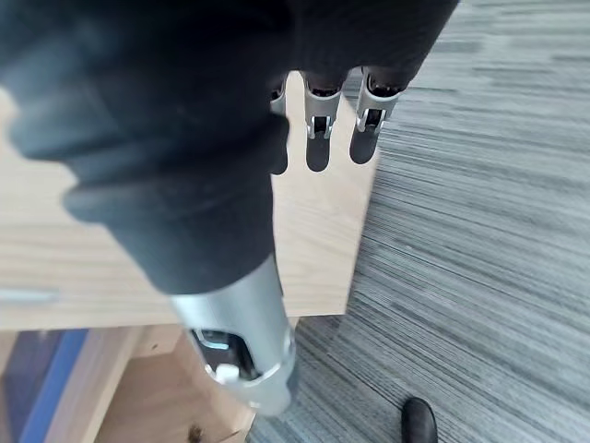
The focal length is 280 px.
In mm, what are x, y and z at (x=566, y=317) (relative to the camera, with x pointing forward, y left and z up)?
(490, -501, -152)

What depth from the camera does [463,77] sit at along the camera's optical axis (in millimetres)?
671

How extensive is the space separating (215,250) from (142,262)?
0.018m

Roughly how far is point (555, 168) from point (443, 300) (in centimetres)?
33.7

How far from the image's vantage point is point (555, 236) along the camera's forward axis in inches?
20.54

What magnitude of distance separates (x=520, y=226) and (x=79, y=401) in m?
0.893

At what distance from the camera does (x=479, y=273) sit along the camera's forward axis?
57.9cm

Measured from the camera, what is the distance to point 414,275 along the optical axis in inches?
25.53

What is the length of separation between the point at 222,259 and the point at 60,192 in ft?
0.715

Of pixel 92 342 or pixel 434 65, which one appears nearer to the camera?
pixel 92 342

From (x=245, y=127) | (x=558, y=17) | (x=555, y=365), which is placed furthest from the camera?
(x=558, y=17)

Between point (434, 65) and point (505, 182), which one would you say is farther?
point (434, 65)

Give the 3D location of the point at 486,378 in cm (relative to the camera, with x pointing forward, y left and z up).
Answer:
(53.6, -38.6, -28.4)

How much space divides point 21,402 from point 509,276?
96.4 cm

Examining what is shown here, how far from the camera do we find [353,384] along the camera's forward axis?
0.671 meters

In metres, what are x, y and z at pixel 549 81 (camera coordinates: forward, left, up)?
(0.569, -0.549, 0.312)

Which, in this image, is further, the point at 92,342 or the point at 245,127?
the point at 92,342

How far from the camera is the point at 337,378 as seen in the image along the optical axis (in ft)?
2.277

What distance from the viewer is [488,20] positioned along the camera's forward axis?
658 mm

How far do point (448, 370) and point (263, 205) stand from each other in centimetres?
67.6

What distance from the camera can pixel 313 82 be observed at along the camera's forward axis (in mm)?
113

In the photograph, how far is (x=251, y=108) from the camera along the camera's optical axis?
2.15 inches

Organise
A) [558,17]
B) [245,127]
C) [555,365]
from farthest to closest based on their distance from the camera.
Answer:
1. [558,17]
2. [555,365]
3. [245,127]
